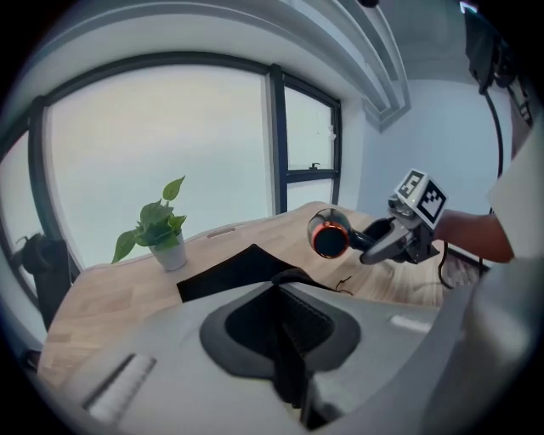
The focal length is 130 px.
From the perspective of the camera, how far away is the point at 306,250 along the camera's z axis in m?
0.382

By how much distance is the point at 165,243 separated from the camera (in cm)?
24.1

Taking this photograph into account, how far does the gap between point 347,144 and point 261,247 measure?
149.3cm

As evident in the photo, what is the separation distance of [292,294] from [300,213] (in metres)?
0.600

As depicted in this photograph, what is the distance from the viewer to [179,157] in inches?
23.49

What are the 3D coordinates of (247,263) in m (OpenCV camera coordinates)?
(-0.068, 0.122, 0.335)

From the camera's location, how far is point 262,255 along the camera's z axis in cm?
36.6

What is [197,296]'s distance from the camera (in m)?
0.226

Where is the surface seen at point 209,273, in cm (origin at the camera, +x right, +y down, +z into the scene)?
(-16.5, 14.2, 30.1)

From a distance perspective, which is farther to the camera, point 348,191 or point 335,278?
point 348,191

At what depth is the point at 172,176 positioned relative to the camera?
1.991 ft

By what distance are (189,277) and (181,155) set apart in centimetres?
67.8

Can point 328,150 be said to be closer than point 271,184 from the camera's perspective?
No

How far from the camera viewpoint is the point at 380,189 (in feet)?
5.625

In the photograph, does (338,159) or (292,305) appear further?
(338,159)

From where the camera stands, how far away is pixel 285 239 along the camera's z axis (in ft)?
1.465

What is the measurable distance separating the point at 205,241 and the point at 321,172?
1.231 m
